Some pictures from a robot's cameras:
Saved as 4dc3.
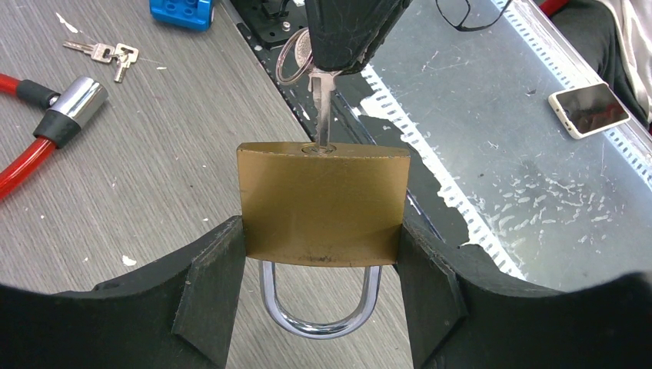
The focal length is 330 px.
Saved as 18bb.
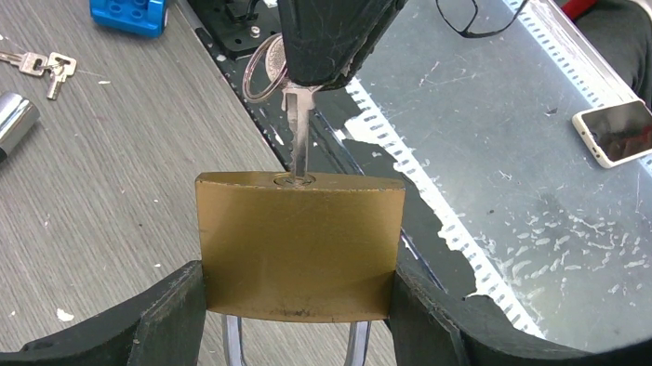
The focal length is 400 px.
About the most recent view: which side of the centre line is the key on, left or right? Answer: left
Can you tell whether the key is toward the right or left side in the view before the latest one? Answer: left
